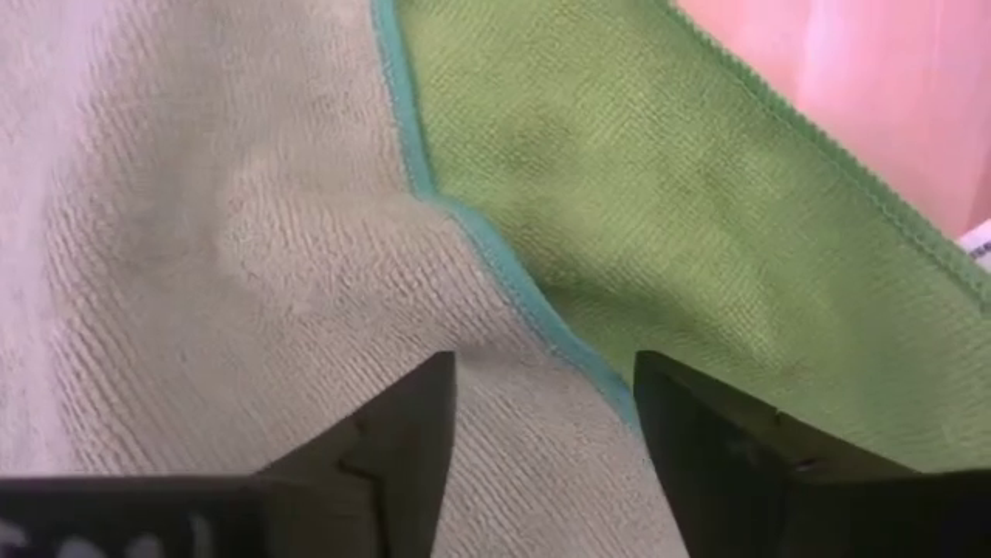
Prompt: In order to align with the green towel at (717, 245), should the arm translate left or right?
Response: right

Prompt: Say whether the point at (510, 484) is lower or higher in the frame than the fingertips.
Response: lower

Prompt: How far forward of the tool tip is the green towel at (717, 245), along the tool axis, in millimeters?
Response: 17

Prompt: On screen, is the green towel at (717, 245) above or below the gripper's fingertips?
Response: above

